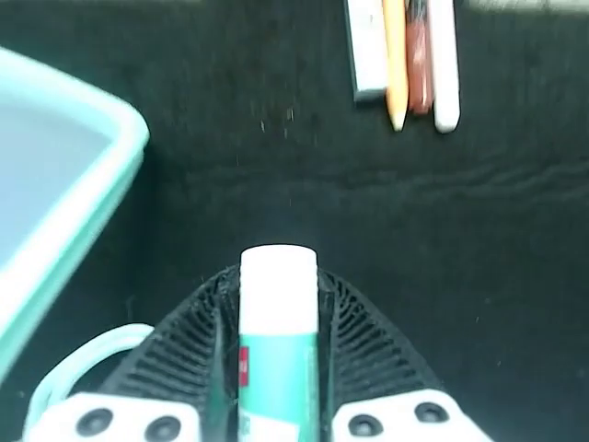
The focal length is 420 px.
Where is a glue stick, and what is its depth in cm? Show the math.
Position in the image: (277, 355)
Endpoints: (239, 343), (317, 343)
Apparent size = 317 - 239 = 78 px
True size ≈ 2.1 cm
Distance from the camera = focal length × true size / apparent size = 420 × 2.1 / 78 = 11.3 cm
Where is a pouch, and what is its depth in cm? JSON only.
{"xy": [54, 197], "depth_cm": 23.4}
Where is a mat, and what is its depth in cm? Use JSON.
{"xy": [478, 268], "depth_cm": 22.9}
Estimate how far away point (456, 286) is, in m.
0.229
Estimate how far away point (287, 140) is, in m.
0.237
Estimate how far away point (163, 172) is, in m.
0.238
